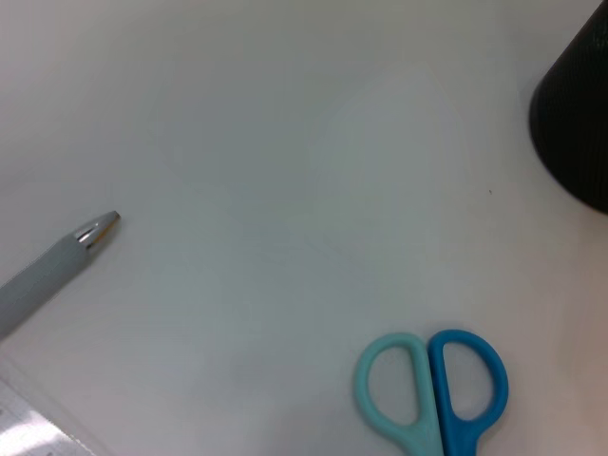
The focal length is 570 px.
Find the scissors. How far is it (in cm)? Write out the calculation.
Pixel: (438, 425)
Edge pixels: (354, 392), (507, 392)
Size in the image = 507 - 354 = 153 px
True size: about 5.2 cm
Depth = focal length * true size / size in the image = 570 * 5.2 / 153 = 19.4 cm
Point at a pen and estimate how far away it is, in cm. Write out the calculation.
Pixel: (39, 282)
Edge pixels: (41, 255), (65, 283)
Size in the image = sqrt((65 - 41)^2 + (283 - 255)^2) = 37 px
True size: about 1.2 cm
Depth = focal length * true size / size in the image = 570 * 1.2 / 37 = 18.5 cm
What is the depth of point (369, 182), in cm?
22.5
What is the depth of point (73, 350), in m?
0.191
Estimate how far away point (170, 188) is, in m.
0.217
